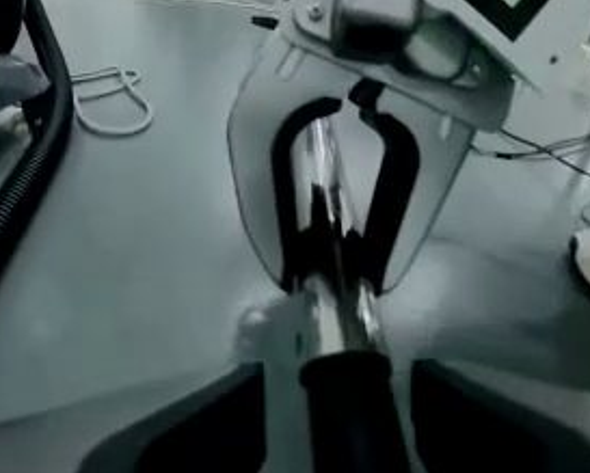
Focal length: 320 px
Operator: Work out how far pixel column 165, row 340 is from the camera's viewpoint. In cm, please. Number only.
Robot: 22.5
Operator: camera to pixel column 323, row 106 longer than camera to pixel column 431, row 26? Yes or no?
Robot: Yes
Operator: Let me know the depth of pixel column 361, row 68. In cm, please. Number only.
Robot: 11.3
